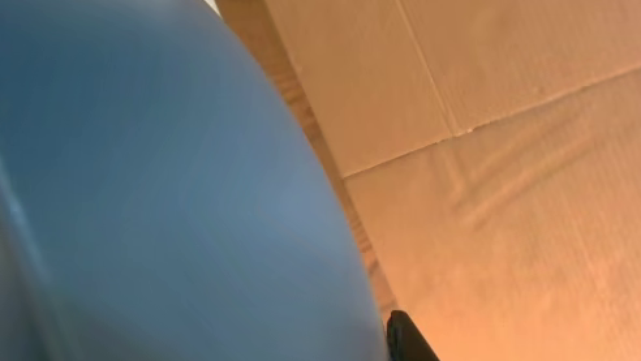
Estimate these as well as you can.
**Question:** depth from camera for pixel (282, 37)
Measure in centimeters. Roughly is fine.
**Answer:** 55 cm.

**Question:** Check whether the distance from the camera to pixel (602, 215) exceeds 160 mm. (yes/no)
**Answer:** Yes.

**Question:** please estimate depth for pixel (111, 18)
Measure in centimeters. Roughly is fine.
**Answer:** 7 cm.

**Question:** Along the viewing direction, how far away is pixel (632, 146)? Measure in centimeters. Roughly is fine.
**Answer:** 35 cm.

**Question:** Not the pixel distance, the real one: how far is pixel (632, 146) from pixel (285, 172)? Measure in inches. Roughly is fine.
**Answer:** 15 in.

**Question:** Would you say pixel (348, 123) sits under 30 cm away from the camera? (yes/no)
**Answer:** No.

